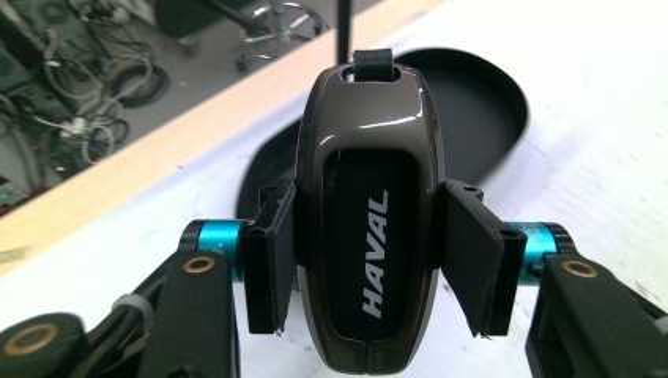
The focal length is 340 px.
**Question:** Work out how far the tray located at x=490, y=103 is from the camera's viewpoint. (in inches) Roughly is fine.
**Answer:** About 14 inches from the camera.

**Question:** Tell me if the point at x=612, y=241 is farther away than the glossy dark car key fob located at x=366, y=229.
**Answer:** yes

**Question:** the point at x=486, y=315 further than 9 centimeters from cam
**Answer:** no

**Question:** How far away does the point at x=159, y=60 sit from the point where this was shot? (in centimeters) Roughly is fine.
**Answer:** Close to 143 centimeters.

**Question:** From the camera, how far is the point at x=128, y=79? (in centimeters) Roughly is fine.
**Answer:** Close to 136 centimeters.

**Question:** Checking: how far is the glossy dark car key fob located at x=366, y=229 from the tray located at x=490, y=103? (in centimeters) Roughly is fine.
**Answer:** Roughly 33 centimeters in a straight line.

